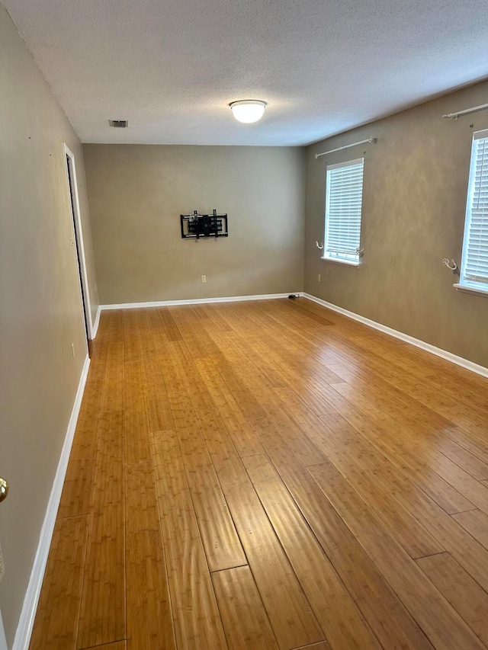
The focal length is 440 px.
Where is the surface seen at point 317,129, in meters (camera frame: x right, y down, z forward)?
(0.91, -2.44, 5.52)

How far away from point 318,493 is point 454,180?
10.3ft

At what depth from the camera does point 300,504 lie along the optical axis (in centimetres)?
218

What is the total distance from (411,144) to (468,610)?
13.7 ft

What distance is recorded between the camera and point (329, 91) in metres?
3.75

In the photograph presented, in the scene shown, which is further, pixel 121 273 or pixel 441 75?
pixel 121 273

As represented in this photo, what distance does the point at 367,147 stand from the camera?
17.3 feet

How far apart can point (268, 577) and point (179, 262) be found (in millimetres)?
5683

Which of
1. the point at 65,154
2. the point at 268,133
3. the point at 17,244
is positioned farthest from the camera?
the point at 268,133

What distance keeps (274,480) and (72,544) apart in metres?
1.02

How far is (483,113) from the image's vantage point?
11.8 feet

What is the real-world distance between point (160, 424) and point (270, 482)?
1.02 metres

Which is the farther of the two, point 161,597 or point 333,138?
point 333,138

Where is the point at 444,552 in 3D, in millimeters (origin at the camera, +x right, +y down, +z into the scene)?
(837, 953, 1855)

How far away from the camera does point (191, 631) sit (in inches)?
60.0

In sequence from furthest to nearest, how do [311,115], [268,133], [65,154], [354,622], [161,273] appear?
[161,273], [268,133], [311,115], [65,154], [354,622]

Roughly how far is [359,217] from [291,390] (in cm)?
296

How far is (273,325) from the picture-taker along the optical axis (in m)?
5.75

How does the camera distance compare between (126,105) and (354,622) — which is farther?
(126,105)

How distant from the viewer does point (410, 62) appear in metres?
3.03

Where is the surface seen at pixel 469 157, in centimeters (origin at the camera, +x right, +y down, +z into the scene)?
(192, -143, 379)

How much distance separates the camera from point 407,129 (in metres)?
4.54

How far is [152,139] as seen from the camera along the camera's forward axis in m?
6.03
